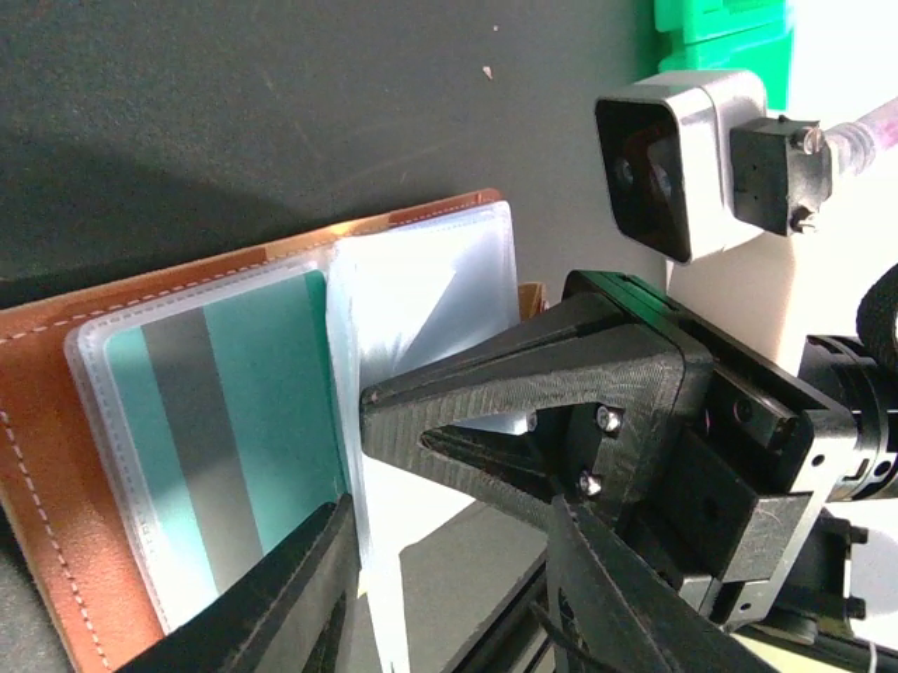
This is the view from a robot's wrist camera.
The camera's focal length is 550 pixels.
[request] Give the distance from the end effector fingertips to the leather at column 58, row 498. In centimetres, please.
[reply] 6.7 centimetres
